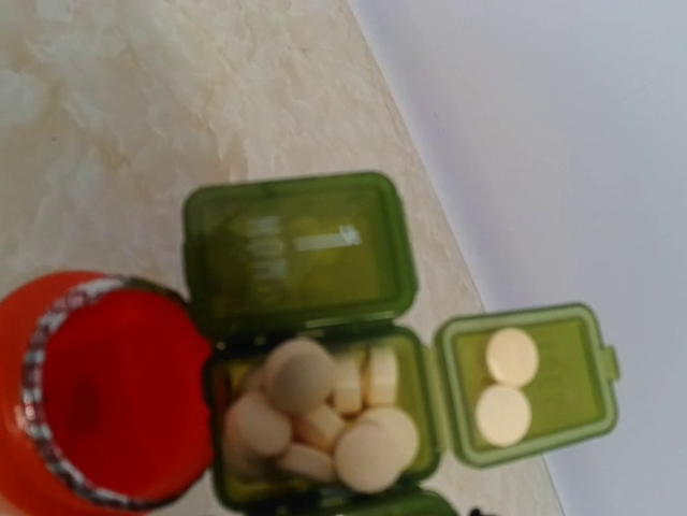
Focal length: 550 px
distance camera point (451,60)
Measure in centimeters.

It's roughly 43.2 cm from the lens.

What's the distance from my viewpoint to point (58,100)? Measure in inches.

Roughly 8.0 in.

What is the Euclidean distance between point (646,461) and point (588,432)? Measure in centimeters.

approx 46.8 cm

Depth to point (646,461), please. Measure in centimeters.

Roughly 46.6 cm from the viewpoint.

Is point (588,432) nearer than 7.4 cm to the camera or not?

no

